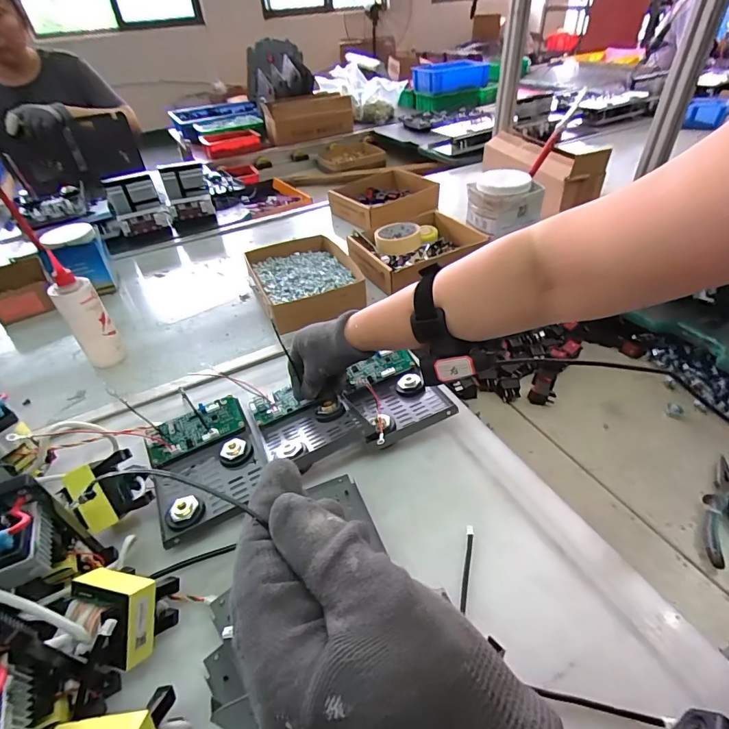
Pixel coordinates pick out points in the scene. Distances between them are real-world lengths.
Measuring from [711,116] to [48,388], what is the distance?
6.810 feet

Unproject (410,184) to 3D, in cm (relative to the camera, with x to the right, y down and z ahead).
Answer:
(12.4, -48.0, 113.6)

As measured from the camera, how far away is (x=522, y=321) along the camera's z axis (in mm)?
365

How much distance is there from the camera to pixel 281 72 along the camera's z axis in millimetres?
1879

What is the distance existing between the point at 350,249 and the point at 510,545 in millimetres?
630

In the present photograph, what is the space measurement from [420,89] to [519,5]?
1054 mm

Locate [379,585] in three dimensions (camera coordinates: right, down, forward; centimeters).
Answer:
(0.5, 6.9, 13.3)

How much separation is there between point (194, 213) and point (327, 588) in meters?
1.14

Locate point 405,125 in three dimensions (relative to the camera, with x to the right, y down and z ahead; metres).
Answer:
(0.175, -1.030, 1.829)

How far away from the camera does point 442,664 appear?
0.12m

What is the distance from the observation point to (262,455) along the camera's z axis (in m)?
0.49

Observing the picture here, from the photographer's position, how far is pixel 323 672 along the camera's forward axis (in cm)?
12.2

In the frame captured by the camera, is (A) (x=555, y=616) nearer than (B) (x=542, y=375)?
Yes

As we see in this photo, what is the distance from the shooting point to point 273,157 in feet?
5.58

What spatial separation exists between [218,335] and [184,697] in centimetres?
50.0

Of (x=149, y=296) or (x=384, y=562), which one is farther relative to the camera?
(x=149, y=296)

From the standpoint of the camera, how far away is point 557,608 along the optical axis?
14.55 inches

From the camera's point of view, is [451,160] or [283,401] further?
[451,160]

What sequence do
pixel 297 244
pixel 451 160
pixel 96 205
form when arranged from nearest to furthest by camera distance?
pixel 297 244
pixel 96 205
pixel 451 160

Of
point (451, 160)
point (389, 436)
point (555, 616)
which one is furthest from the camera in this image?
point (451, 160)

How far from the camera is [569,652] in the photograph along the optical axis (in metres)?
0.34

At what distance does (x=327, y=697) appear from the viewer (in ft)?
0.39

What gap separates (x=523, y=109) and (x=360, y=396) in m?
1.39
